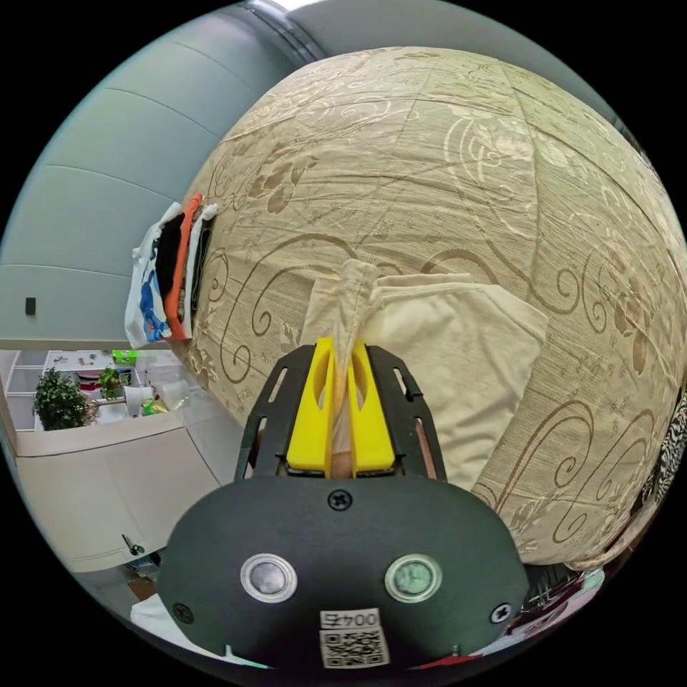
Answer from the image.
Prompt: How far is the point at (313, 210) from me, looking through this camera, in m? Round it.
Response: 0.33 m.

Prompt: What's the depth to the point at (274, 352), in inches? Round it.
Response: 14 in.

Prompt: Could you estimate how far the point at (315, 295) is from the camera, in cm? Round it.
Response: 31 cm.

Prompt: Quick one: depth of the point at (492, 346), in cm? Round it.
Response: 22 cm.

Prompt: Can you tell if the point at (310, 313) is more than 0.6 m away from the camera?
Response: Nope.

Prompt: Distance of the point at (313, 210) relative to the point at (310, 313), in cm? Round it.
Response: 21 cm.

